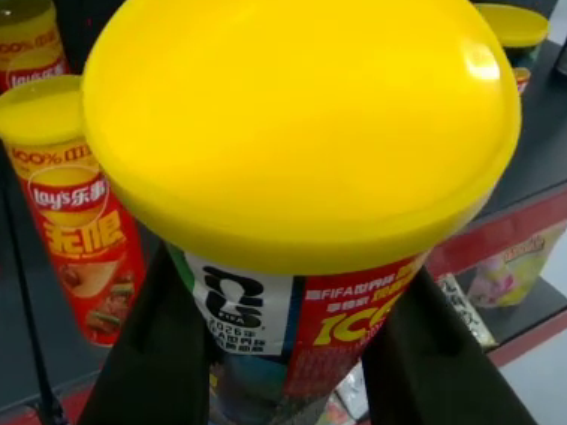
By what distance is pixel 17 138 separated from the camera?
25.1 centimetres

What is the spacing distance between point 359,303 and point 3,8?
0.450 metres

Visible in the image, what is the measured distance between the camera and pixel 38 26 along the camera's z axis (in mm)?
383

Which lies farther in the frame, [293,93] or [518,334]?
[518,334]

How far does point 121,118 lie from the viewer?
0.195 feet

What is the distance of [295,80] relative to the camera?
0.062m

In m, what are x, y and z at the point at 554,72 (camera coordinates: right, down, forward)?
(0.410, -0.212, 0.779)

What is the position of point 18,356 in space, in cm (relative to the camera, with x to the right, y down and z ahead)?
(-21.8, 11.9, 37.6)

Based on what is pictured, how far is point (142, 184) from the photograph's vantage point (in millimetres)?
56

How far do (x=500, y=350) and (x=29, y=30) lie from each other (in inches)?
35.08

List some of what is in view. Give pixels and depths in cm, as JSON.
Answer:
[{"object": "yellow-lidded can", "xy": [304, 112], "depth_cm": 6.0}]

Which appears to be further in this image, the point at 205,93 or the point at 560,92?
the point at 560,92

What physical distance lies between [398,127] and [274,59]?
0.72 inches

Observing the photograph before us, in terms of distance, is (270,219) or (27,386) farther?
(27,386)

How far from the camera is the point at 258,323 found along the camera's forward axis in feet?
0.243

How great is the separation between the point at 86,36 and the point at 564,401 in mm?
1434

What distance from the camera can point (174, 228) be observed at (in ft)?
0.187

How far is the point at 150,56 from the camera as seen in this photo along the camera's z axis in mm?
64
